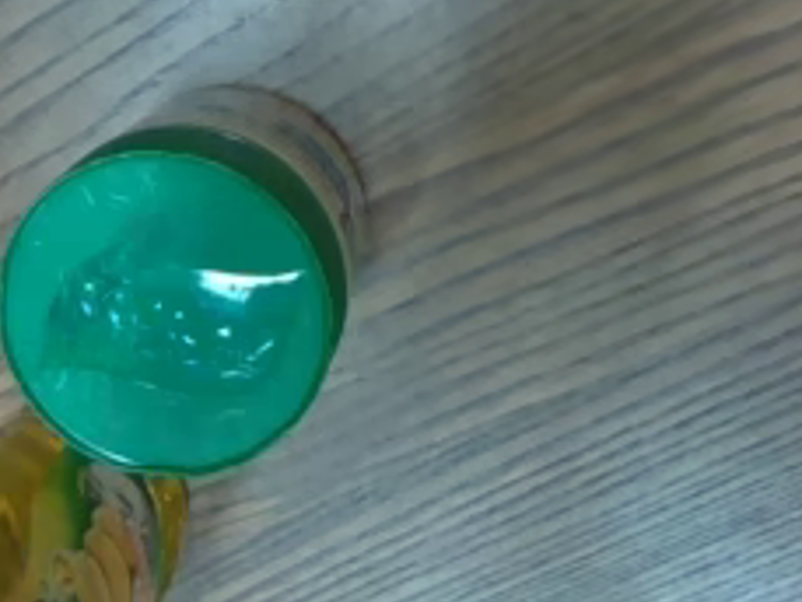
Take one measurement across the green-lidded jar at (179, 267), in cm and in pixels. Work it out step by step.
Physical span ≈ 6.1 cm
Endpoints: (77, 164), (309, 397)
Span in pixels = √((309 - 77)² + (397 - 164)²) = 329 px
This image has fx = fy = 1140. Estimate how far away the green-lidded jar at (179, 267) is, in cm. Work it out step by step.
Distance from the camera = focal length × physical span / span in pixels = 1140 × 6.1 / 329 = 21.1 cm
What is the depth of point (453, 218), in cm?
28.8
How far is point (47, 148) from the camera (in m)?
0.297
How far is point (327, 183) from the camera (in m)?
0.246
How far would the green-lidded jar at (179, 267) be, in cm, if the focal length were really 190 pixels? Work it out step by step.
Distance from the camera = focal length × physical span / span in pixels = 190 × 6.1 / 329 = 3.5 cm
